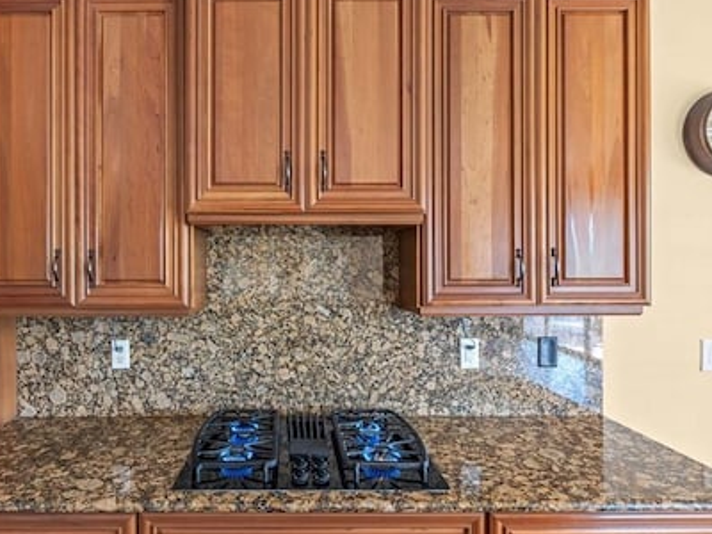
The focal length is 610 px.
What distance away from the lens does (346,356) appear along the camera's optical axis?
2.32 m

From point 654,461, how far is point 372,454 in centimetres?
84

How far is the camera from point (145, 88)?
191 cm

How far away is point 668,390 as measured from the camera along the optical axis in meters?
2.52

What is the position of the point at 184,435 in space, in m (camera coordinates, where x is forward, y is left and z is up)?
(2.02, 0.59, -0.57)

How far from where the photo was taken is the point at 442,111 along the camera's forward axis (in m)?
2.02

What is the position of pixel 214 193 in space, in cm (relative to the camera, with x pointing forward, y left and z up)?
(189, 45, 24)

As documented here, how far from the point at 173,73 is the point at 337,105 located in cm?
55

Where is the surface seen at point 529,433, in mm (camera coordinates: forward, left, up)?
(2164, -585, -571)

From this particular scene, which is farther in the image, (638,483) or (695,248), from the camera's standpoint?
(695,248)

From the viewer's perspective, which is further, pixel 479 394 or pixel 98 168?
pixel 479 394

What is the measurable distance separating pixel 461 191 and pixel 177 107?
968 millimetres

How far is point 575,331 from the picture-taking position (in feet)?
7.99

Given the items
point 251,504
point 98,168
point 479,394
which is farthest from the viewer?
point 479,394

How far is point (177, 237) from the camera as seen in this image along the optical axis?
1932 millimetres

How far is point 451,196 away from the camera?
202 cm

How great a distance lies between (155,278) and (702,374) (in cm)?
212

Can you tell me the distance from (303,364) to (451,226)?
30.2 inches

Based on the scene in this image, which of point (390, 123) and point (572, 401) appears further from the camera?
point (572, 401)

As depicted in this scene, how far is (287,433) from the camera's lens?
6.65 ft

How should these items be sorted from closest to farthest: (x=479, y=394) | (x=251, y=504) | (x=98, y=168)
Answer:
(x=251, y=504), (x=98, y=168), (x=479, y=394)

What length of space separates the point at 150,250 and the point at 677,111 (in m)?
2.08

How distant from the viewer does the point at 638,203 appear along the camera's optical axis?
207 centimetres
